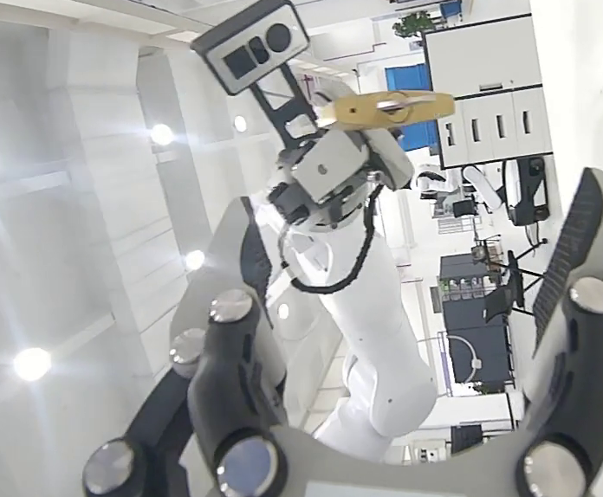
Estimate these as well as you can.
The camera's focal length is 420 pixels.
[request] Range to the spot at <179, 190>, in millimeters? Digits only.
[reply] 4495
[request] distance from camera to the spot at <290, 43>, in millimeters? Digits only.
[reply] 262
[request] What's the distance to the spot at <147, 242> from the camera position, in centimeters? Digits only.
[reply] 416.2
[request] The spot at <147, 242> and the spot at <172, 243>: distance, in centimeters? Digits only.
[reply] 27.3
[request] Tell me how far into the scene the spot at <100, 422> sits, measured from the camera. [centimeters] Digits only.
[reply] 405.2
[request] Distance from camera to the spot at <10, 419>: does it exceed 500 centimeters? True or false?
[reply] False.
